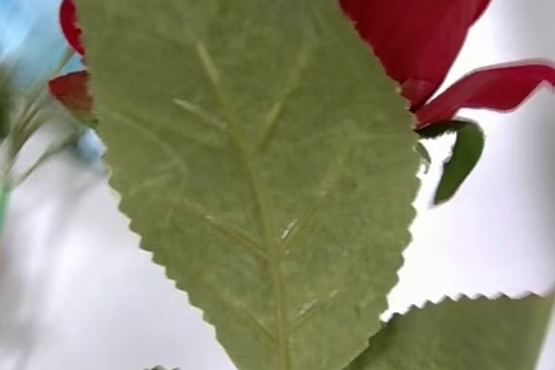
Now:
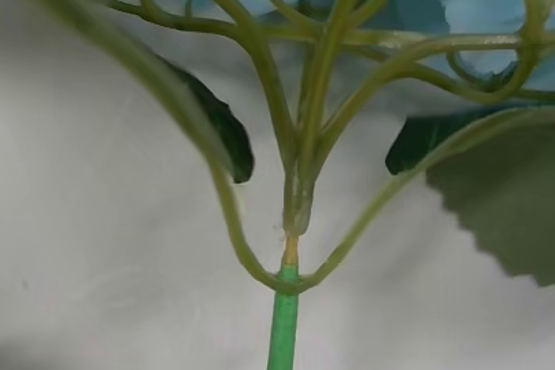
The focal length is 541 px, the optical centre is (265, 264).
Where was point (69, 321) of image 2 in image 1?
[7, 207]
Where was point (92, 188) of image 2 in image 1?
[24, 155]
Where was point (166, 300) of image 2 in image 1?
[46, 206]
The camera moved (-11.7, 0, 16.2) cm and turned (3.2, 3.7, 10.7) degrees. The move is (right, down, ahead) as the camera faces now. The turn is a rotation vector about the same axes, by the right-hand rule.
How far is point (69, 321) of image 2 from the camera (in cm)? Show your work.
Match in image 1: (7, 207)
Lens distortion: small
Without the rotation = (7, 207) rotated by (-3.2, -3.7, -10.7) degrees = (-40, 290)
Shift in x = -40 - 69 = -109 px
Pixels from centre = -40 - 265 = -305 px
Depth = (focal length * move right - pixels from centre * move ahead) / shift = (541 * (-11.7) - (-305) * 16.2) / (-109) = (-6329.7 - (-4941)) / (-109) = -1388.7 / (-109) = 12.7 cm
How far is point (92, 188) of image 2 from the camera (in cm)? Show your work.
Match in image 1: (24, 155)
Lens distortion: small
Without the rotation = (24, 155) rotated by (-3.2, -3.7, -10.7) degrees = (-31, 234)
Shift in x = -31 - 92 = -123 px
Pixels from centre = -31 - 265 = -296 px
Depth = (focal length * move right - pixels from centre * move ahead) / shift = (541 * (-11.7) - (-296) * 16.2) / (-123) = (-6329.7 - (-4795.2)) / (-123) = -1534.5 / (-123) = 12.5 cm
